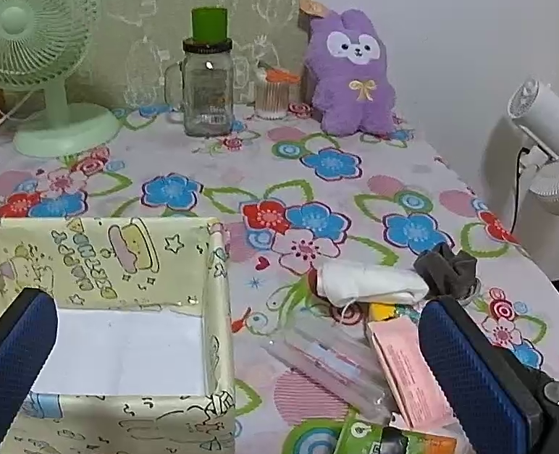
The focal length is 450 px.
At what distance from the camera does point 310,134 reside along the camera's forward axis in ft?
2.231

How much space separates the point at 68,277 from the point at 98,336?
0.172 feet

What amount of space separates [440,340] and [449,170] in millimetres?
555

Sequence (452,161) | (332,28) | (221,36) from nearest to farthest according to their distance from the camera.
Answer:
(221,36)
(332,28)
(452,161)

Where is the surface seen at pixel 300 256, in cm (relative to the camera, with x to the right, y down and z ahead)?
(2.1, 3.0, 44.2)

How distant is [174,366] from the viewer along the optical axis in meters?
0.316

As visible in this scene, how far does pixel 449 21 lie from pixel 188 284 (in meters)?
0.724

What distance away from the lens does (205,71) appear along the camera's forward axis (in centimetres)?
59.8

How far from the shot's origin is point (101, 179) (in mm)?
535

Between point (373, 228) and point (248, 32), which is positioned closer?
point (373, 228)

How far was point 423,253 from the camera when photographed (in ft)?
1.268

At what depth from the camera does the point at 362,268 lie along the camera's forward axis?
14.06 inches

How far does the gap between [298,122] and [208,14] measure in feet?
0.770

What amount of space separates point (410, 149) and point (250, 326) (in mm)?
418

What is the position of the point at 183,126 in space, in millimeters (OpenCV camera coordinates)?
(-144, -151, 648)

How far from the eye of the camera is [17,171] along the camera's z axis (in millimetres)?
535

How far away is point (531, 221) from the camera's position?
3.715 ft

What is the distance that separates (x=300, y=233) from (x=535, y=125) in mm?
567

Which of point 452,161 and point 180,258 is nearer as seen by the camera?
point 180,258

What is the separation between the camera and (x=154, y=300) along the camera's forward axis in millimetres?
343

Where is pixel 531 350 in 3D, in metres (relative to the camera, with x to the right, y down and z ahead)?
(0.226, 0.117, 0.343)

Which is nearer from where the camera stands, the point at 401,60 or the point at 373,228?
the point at 373,228

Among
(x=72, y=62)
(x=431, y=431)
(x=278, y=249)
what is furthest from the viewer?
(x=72, y=62)
